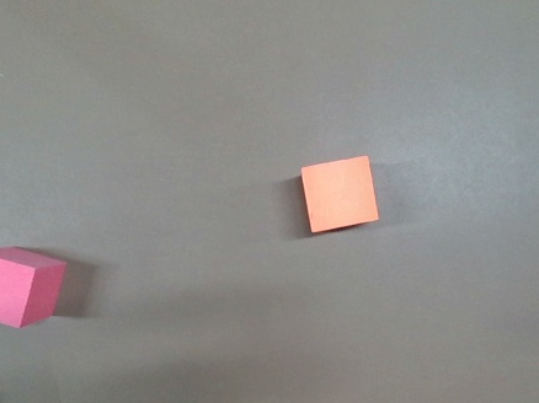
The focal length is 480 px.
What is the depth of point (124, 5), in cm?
47.1
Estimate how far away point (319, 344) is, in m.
0.501
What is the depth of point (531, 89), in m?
0.482
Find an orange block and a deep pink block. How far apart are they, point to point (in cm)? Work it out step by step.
Orange block: pixel (339, 187), depth ≈ 42.9 cm
Deep pink block: pixel (12, 283), depth ≈ 43.3 cm
Gap in the image plane ≈ 31.1 cm
Depth gap = 43.3 - 42.9 = 0.4 cm
Straight-line distance = sqrt(gap in the image plane^2 + depth gap^2) = sqrt(31.1^2 + 0.4^2) = 31.1 cm
